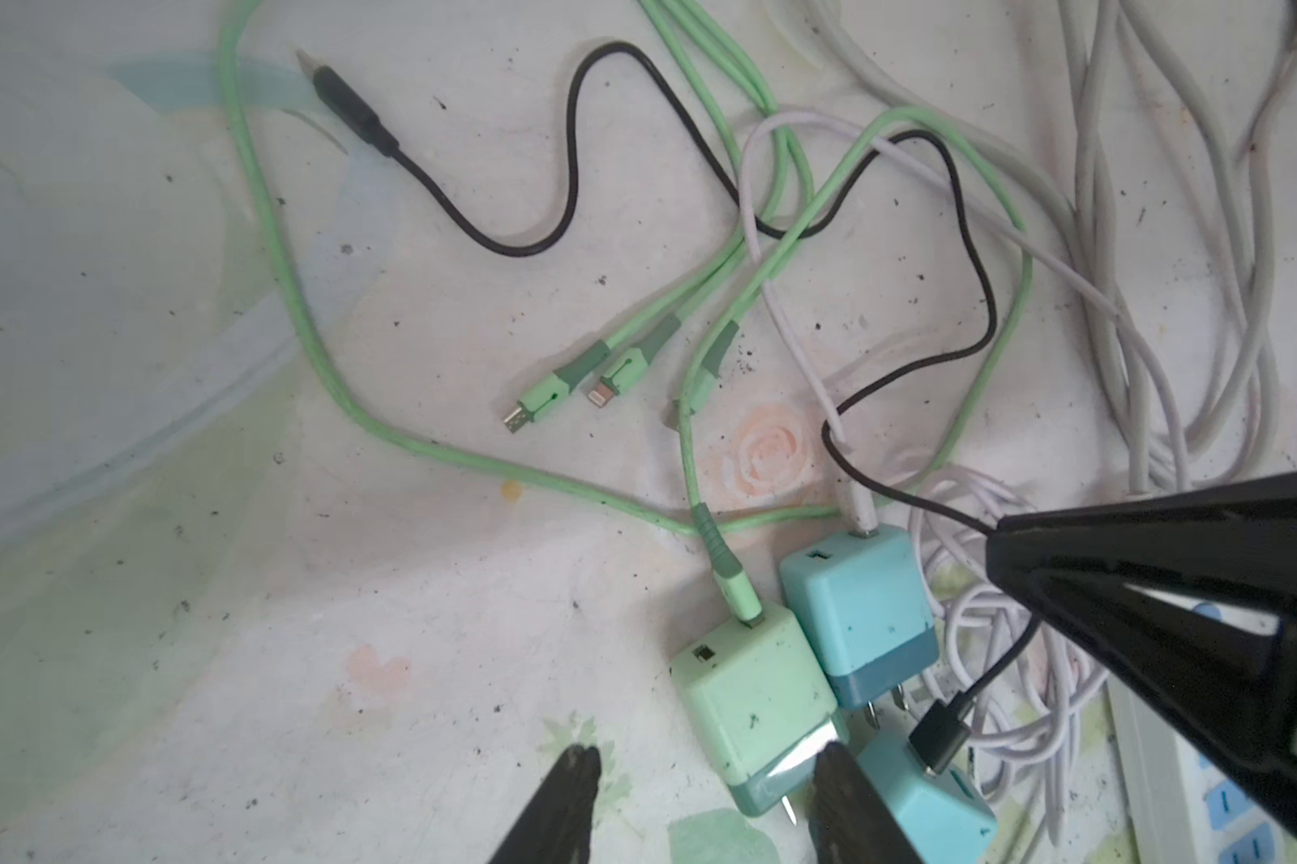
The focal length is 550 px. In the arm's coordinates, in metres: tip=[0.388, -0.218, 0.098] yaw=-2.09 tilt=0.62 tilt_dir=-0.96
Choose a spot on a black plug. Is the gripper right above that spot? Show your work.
Black plug: at (942, 740)
Going straight down, the gripper lands at: (625, 661)
Gap right in the picture ≈ 0.099 m
Gap up in the picture ≈ -0.025 m
Picture right, in the arm's axes = (cos(yaw), sin(yaw)) = (cos(-2.09), sin(-2.09)) = (-0.496, -0.868)
Picture up, in the arm's axes = (-sin(yaw), cos(yaw)) = (0.868, -0.496)
Move = gap right × picture right + gap up × picture up = 0.099 × (-0.496, -0.868) + (-0.025) × (0.868, -0.496) = (-0.071, -0.074) m
Target = tip + move = (0.388, -0.218) + (-0.071, -0.074) = (0.317, -0.292) m
Distance to move = √((-0.071)² + (-0.074)²) = 0.103 m
Lined up (within 0.02 m)? 0.103 ≥ 0.02, so no
